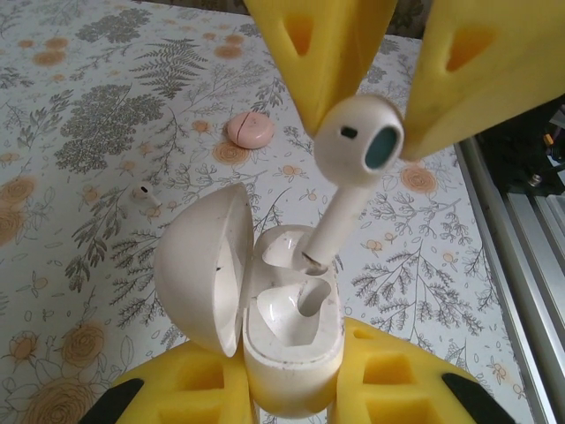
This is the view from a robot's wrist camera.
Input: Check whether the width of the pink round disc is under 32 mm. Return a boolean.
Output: False
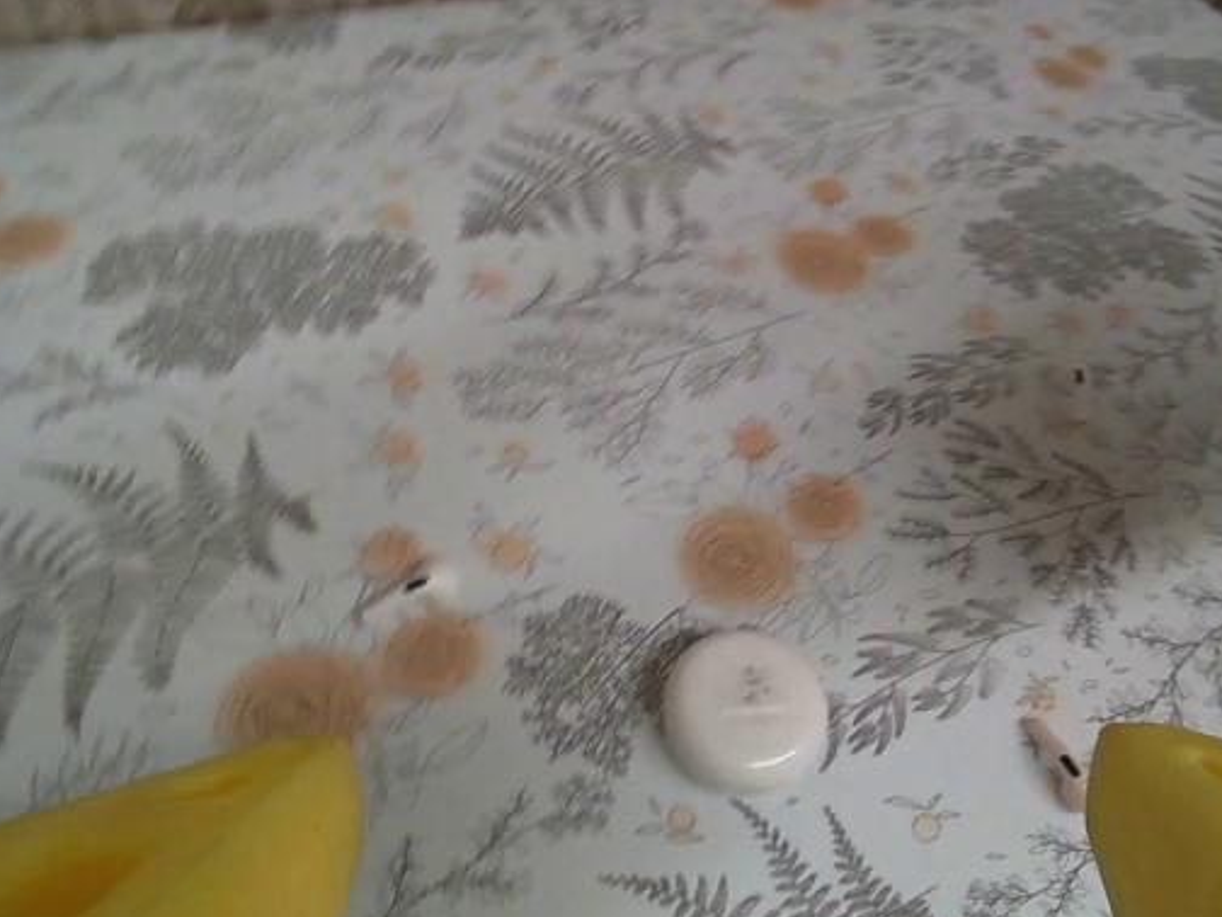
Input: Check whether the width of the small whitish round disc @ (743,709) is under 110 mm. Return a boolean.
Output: True
